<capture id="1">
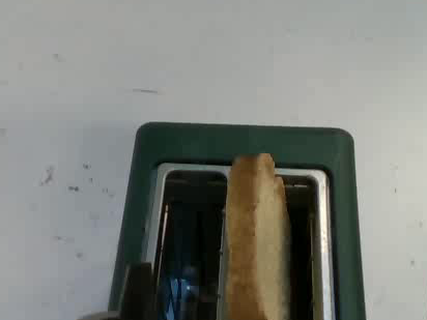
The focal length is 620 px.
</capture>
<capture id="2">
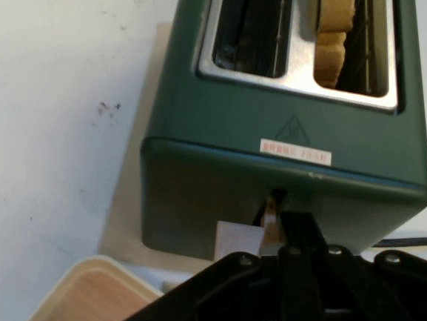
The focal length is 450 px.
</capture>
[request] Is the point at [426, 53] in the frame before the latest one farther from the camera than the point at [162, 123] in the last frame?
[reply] Yes
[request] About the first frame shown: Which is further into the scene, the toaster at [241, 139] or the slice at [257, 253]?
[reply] The toaster
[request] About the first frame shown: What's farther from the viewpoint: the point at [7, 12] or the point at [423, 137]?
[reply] The point at [7, 12]
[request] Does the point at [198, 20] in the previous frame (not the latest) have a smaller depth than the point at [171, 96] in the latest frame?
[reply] No
